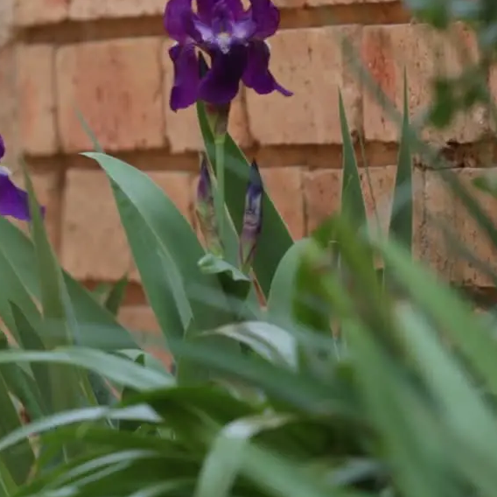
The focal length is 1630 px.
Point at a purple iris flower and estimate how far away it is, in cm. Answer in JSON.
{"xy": [221, 37], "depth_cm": 94.6}
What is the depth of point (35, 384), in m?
0.972
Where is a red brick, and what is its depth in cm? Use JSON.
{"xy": [421, 75], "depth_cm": 115.2}
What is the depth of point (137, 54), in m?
1.280
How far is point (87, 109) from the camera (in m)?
1.318
